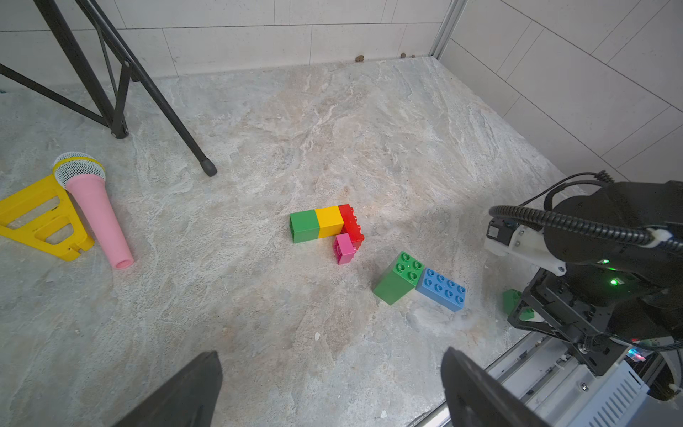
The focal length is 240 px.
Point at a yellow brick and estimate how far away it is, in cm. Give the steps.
Position in the image: (331, 221)
Edge pixels: (327, 207), (331, 235)
Apparent size = √((331 - 327)² + (235 - 207)²) = 28 px
True size ≈ 4.0 cm
Distance from the camera = focal length · true size / apparent size = 240 · 4.0 / 28 = 34.3 cm
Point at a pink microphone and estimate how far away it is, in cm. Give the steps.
Position in the image: (77, 169)
Edge pixels: (66, 152), (131, 253)
Apparent size = √((131 - 66)² + (253 - 152)²) = 120 px
True size ≈ 15.7 cm
Distance from the camera = focal length · true size / apparent size = 240 · 15.7 / 120 = 31.4 cm
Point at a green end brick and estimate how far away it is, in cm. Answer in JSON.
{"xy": [399, 279], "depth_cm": 28.3}
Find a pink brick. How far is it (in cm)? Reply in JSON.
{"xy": [345, 251], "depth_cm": 33.2}
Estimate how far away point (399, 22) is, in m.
0.68
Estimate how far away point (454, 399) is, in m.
0.08
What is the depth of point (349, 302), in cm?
32.3
